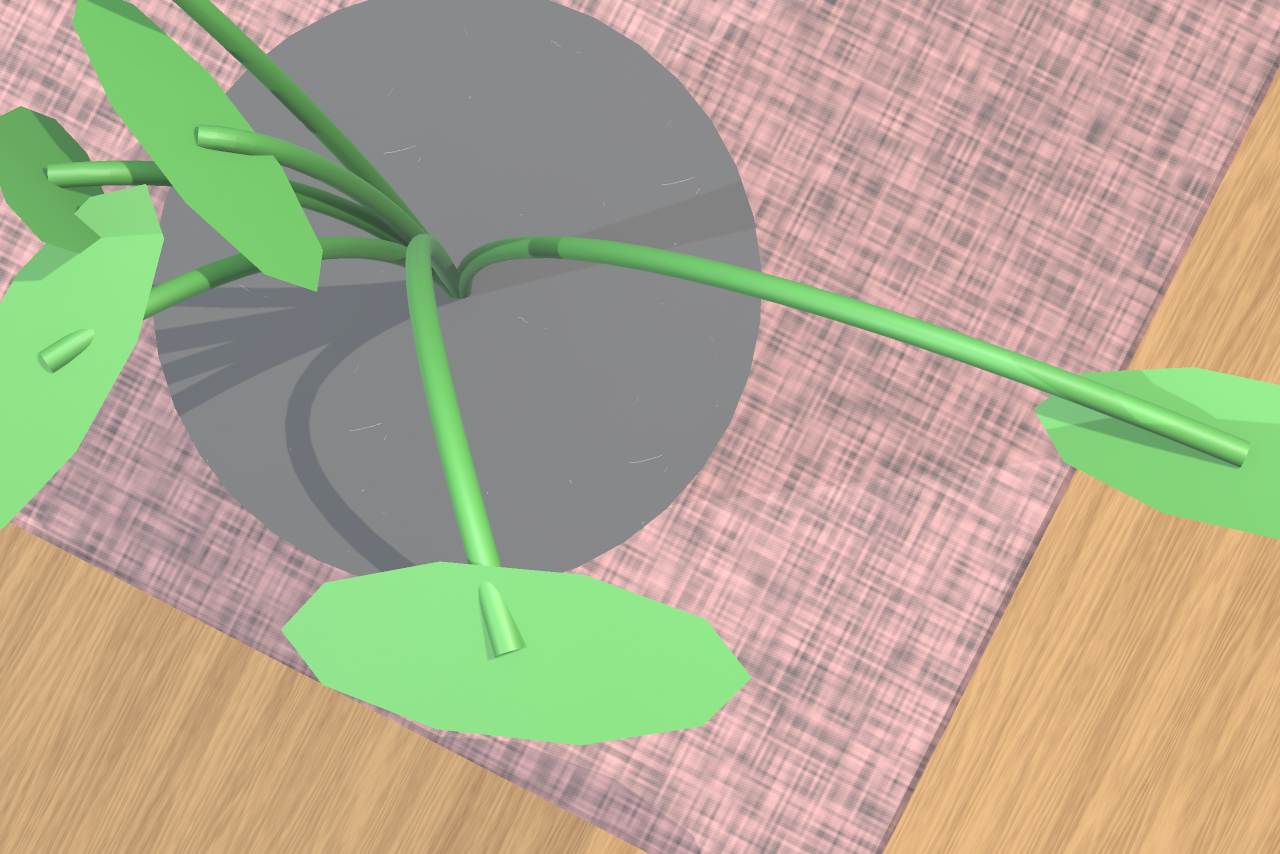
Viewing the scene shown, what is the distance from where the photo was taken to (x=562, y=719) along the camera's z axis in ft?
1.294

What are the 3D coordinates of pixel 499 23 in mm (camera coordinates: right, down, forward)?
(-31, -88, 685)

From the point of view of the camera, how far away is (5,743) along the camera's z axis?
139.7cm

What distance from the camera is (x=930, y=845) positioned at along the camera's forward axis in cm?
139.3

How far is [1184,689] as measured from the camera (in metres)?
1.398

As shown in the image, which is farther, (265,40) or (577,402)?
(265,40)

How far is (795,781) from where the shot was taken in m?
0.790

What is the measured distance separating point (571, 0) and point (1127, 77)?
14.4 centimetres

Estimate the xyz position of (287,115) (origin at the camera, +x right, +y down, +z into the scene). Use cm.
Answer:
(-7.7, -6.8, 68.3)

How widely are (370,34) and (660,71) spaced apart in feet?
0.209

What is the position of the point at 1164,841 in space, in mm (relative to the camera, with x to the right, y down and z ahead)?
(233, 184, 1393)

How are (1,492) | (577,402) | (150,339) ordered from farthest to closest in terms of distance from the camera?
(150,339) > (577,402) > (1,492)

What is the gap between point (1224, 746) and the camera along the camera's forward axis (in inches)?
54.95

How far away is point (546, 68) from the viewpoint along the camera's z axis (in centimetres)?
68.4

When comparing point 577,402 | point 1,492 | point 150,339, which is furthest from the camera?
point 150,339

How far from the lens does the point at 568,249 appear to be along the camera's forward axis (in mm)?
528

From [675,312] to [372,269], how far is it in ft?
0.218

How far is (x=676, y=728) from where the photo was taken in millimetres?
389

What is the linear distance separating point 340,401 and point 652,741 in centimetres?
15.7

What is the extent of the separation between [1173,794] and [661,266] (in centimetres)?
94.4

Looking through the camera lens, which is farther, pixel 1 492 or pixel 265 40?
pixel 265 40

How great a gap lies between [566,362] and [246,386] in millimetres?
69

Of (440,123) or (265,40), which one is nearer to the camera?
(440,123)
